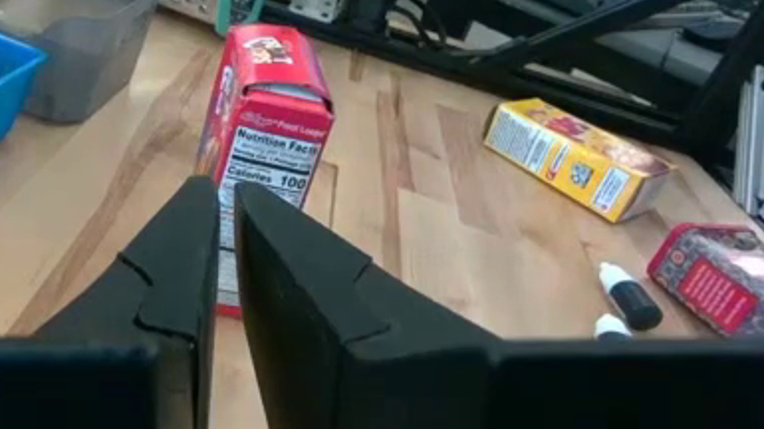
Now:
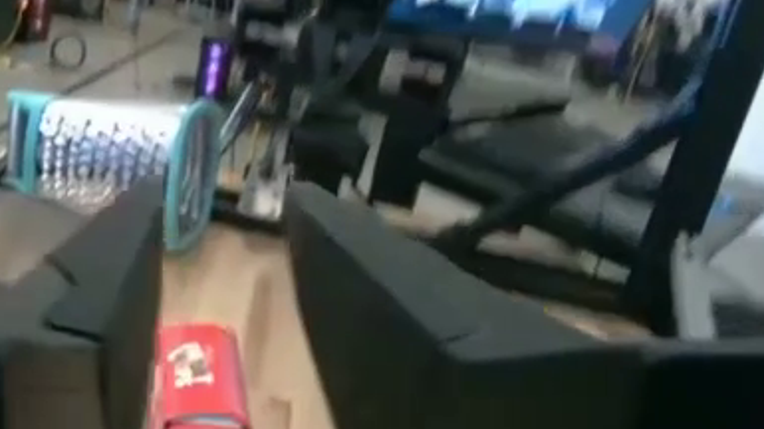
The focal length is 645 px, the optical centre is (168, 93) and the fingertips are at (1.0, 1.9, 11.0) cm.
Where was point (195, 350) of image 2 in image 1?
[272, 42]
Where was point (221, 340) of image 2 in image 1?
[298, 38]
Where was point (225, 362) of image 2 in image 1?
[303, 52]
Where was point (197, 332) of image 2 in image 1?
[273, 30]
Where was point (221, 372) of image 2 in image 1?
[299, 58]
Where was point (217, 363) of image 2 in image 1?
[296, 52]
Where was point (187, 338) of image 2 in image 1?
[263, 34]
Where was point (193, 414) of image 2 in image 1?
[272, 82]
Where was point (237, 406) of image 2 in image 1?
[316, 81]
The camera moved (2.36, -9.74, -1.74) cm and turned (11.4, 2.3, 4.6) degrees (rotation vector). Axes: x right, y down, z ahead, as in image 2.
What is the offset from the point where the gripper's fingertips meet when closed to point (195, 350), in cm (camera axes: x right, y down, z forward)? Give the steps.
Same point in image 1: (272, 42)
Lens distortion: small
With the camera's turn undone = (272, 42) rotated by (-11.4, -2.3, -4.6) degrees = (247, 163)
Parallax in y = 163 - 350 = -187 px
Pixels from centre = 163 - 93 = 70 px
Depth = (focal length · move down - pixels from centre · move ahead) / parallax = (645 · (-9.74) - 70 · (-1.74)) / (-187) = (-6282.3 - (-121.8)) / (-187) = -6160.5 / (-187) = 32.9 cm
Right of the camera = (x - centre x) · depth / focal length = (195 - 168) · 32.9 / 645 = 1.4 cm
Down from the camera = (y - centre y) · depth / focal length = (350 - 93) · 32.9 / 645 = 13.1 cm
From the fingertips = (right, down, depth) - fingertips = (1.4, 13.1, 32.9) - (1.0, 1.9, 11.0) = (0.4, 11.2, 21.9) cm
If I closed now, would that point be between the fingertips? no
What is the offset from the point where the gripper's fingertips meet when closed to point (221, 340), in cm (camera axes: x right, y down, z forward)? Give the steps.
Same point in image 1: (298, 38)
Lens distortion: small
With the camera's turn undone = (298, 38) rotated by (-11.4, -2.3, -4.6) degrees = (272, 157)
Parallax in y = 157 - 340 = -183 px
Pixels from centre = 157 - 93 = 64 px
Depth = (focal length · move down - pixels from centre · move ahead) / parallax = (645 · (-9.74) - 64 · (-1.74)) / (-183) = (-6282.3 - (-111.36)) / (-183) = -6170.94 / (-183) = 33.7 cm
Right of the camera = (x - centre x) · depth / focal length = (221 - 168) · 33.7 / 645 = 2.8 cm
Down from the camera = (y - centre y) · depth / focal length = (340 - 93) · 33.7 / 645 = 12.9 cm
From the fingertips = (right, down, depth) - fingertips = (2.8, 12.9, 33.7) - (1.0, 1.9, 11.0) = (1.8, 11.0, 22.7) cm
If I closed now, would that point be between the fingertips? no
